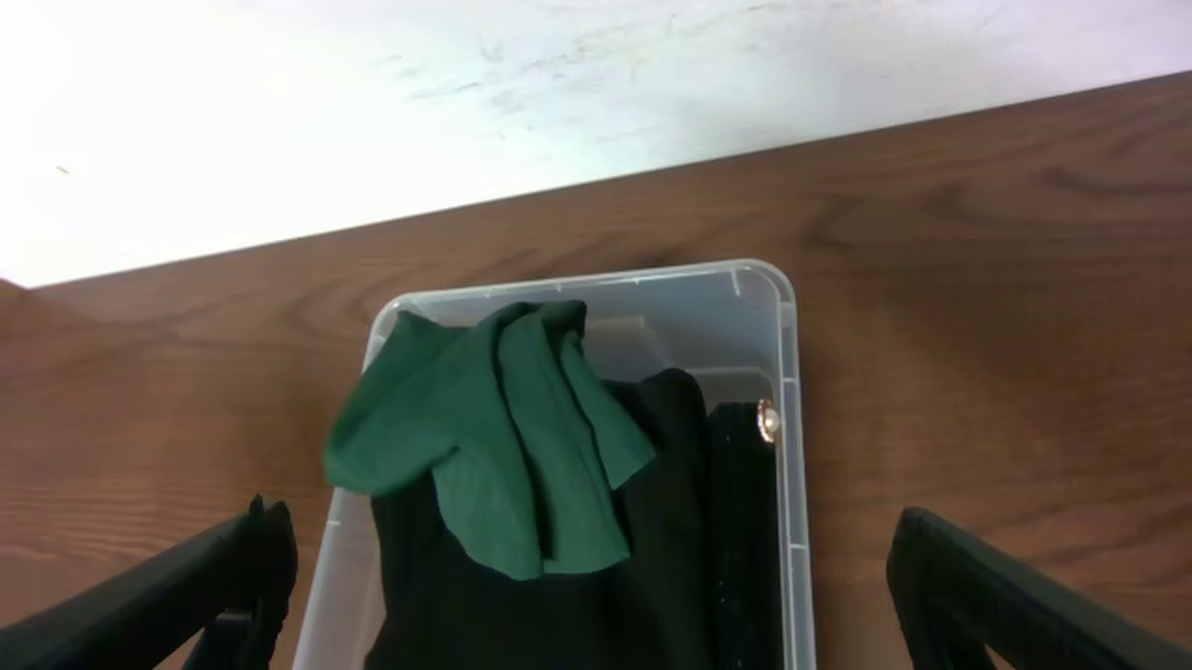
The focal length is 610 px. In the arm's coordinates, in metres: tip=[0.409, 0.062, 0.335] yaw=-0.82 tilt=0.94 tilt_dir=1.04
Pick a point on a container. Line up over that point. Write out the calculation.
Container: at (697, 317)
Spot straight below the gripper: (764, 606)
Error right in the image ≈ -0.028 m
Error up in the image ≈ 0.178 m
Image right, in the arm's axes = (cos(yaw), sin(yaw)) = (cos(-0.82), sin(-0.82)) = (0.682, -0.731)
Image up, in the arm's axes = (-sin(yaw), cos(yaw)) = (0.731, 0.682)
Move = error right × image right + error up × image up = -0.028 × (0.682, -0.731) + 0.178 × (0.731, 0.682) = (0.111, 0.142) m
New position = tip + move = (0.409, 0.062) + (0.111, 0.142) = (0.520, 0.204) m
Distance to move = √(0.111² + 0.142²) = 0.180 m
Lined up before moving (within 0.02 m)? 0.180 ≥ 0.02, so no
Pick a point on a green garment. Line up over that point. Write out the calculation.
Green garment: at (481, 402)
Spot straight below the gripper: (764, 606)
Error right in the image ≈ -0.129 m
Error up in the image ≈ 0.097 m
Image right, in the arm's axes = (cos(yaw), sin(yaw)) = (cos(-0.82), sin(-0.82)) = (0.682, -0.731)
Image up, in the arm's axes = (-sin(yaw), cos(yaw)) = (0.731, 0.682)
Move = error right × image right + error up × image up = -0.129 × (0.682, -0.731) + 0.097 × (0.731, 0.682) = (-0.017, 0.160) m
New position = tip + move = (0.409, 0.062) + (-0.017, 0.160) = (0.392, 0.222) m
Distance to move = √((-0.017)² + 0.160²) = 0.161 m
Lined up before moving (within 0.02 m)? 0.161 ≥ 0.02, so no
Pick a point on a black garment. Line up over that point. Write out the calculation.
Black garment: at (619, 616)
Spot straight below the gripper: (764, 606)
Error right in the image ≈ -0.068 m
Error up in the image ≈ -0.006 m
Image right, in the arm's axes = (cos(yaw), sin(yaw)) = (cos(-0.82), sin(-0.82)) = (0.682, -0.731)
Image up, in the arm's axes = (-sin(yaw), cos(yaw)) = (0.731, 0.682)
Move = error right × image right + error up × image up = -0.068 × (0.682, -0.731) + (-0.006) × (0.731, 0.682) = (-0.051, 0.046) m
New position = tip + move = (0.409, 0.062) + (-0.051, 0.046) = (0.358, 0.108) m
Distance to move = √((-0.051)² + 0.046²) = 0.069 m
Lined up before moving (within 0.02 m)? 0.069 ≥ 0.02, so no
